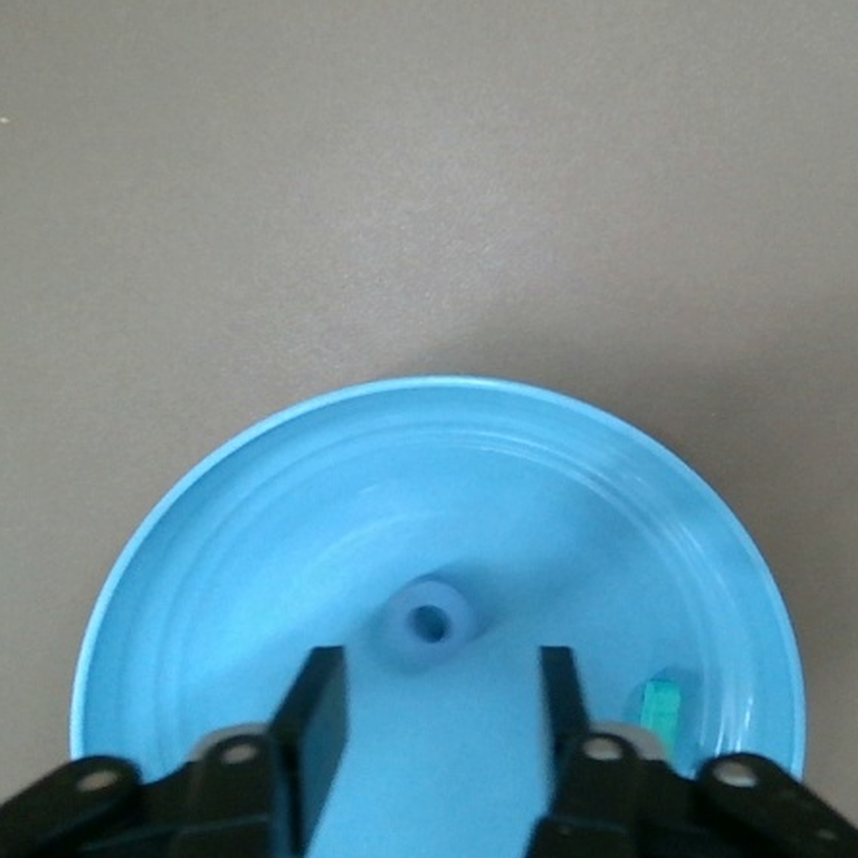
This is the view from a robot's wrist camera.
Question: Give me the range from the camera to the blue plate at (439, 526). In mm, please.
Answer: 217

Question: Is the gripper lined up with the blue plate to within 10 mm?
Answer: no

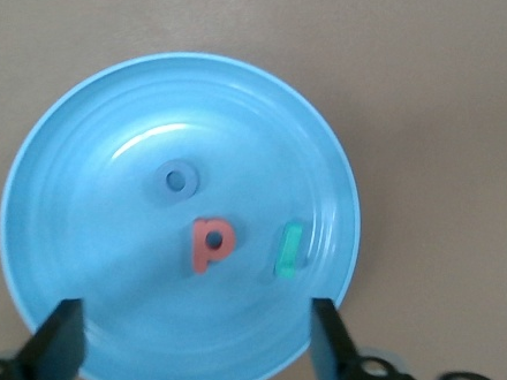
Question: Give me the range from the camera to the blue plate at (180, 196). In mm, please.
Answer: 263

